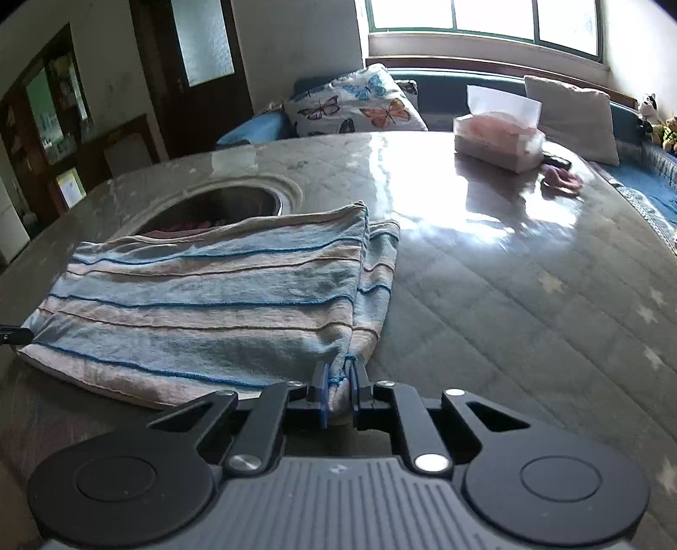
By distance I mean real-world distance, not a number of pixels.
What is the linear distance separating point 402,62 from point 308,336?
7.493 ft

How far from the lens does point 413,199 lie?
0.343 metres

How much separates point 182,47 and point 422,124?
2.127 meters

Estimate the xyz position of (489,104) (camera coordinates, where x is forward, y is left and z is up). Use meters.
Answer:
(0.400, -0.230, 0.266)

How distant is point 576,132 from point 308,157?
175.0 centimetres

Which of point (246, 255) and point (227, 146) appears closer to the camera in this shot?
point (246, 255)

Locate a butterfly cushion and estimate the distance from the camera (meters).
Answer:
[355, 106], 1.436 meters

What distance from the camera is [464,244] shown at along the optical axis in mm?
270

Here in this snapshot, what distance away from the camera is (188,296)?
8.24 inches

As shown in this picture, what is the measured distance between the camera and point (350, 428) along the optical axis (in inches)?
5.77

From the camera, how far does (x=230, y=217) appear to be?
386mm

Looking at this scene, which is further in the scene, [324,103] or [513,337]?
[324,103]

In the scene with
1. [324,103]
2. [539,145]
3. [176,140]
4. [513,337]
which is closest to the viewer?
[513,337]

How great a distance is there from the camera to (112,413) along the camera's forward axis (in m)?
0.158

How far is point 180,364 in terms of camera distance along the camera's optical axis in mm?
166

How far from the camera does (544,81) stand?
126.7 centimetres

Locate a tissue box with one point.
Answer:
(499, 140)

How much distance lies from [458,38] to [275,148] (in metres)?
2.274

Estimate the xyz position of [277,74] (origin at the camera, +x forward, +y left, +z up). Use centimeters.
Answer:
(177.4, 39.6, 133.2)
